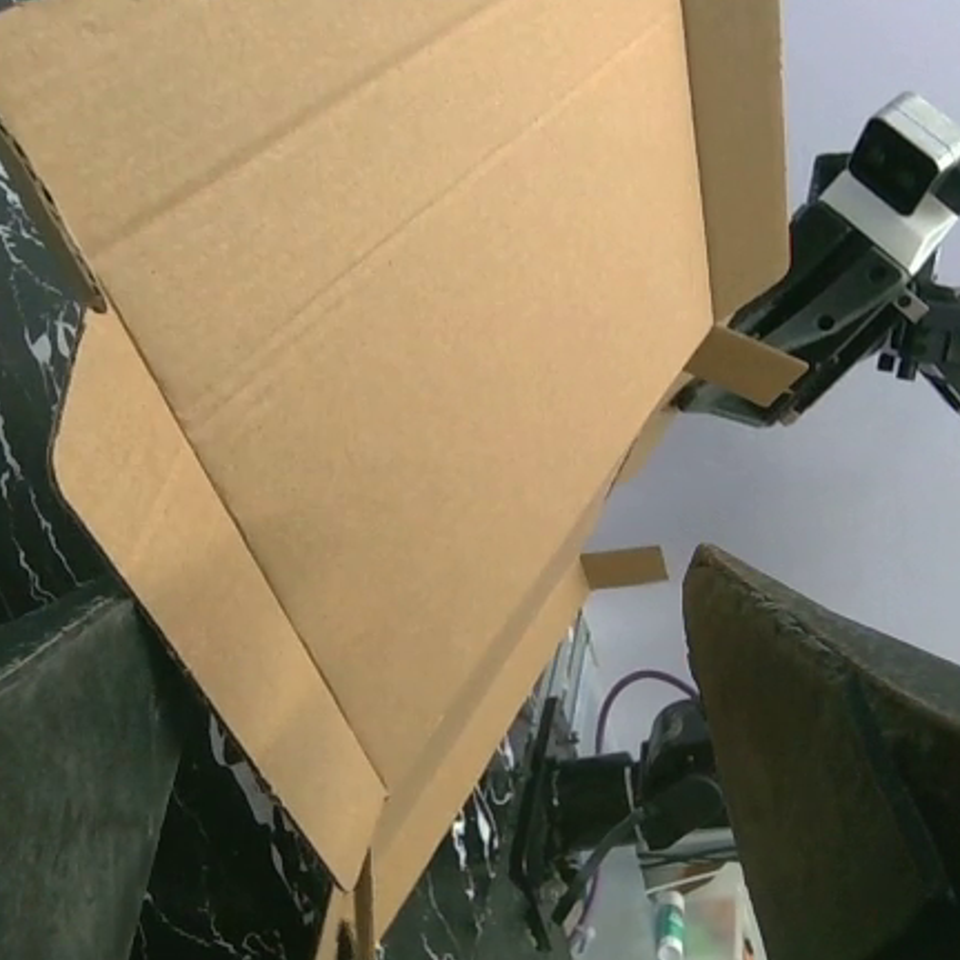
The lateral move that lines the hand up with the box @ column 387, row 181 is 0.010 m to the left.
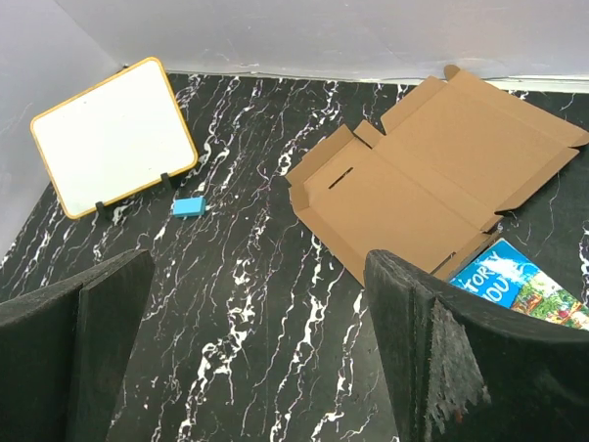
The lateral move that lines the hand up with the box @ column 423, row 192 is 0.217 m to the right.
